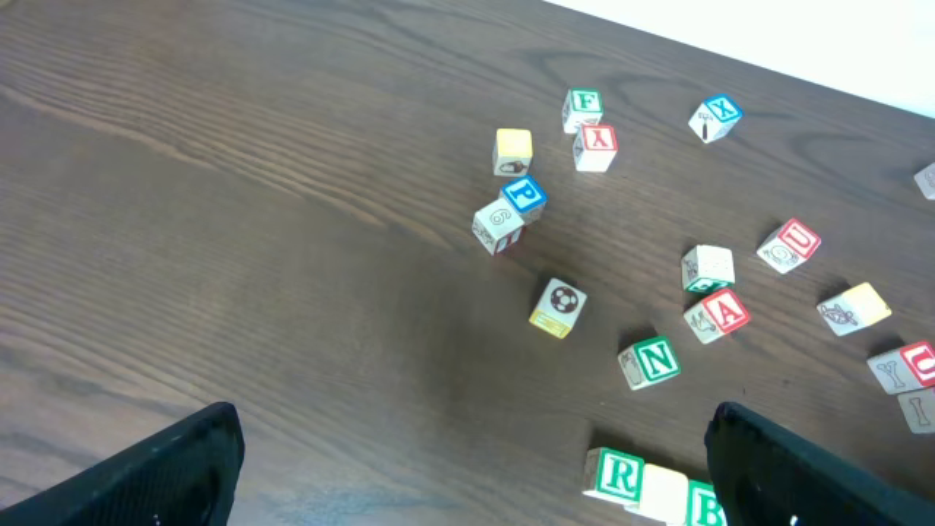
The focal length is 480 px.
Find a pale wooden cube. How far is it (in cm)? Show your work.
Position in the image: (855, 309)
Opposite edges: (846, 292), (862, 328)
Size in pixels = sqrt((862 - 846)^2 + (328 - 292)^2) = 39 px
Physical size ≈ 3.1 cm
Distance from the camera = focal length * physical size / size in pixels = 480 * 3.1 / 39 = 38.2 cm
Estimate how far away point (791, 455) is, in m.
0.070
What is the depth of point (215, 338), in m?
0.351
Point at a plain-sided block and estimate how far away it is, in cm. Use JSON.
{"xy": [706, 262], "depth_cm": 38.3}
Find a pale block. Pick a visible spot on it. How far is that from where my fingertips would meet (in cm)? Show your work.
Where the fingertips would meet: at (466, 431), depth ≈ 9.5 cm
Pale block: at (514, 139), depth ≈ 41.9 cm
Forward = object depth - fingertip depth = 41.9 - 9.5 = 32.4 cm
Right of the fingertips ≈ 4.0 cm
Down from the fingertips ≈ -14.3 cm
Total distance = sqrt(forward^2 + right^2 + down^2) = sqrt(32.4^2 + 4.0^2 + (-14.3)^2) = 35.6 cm
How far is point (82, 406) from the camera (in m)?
0.322
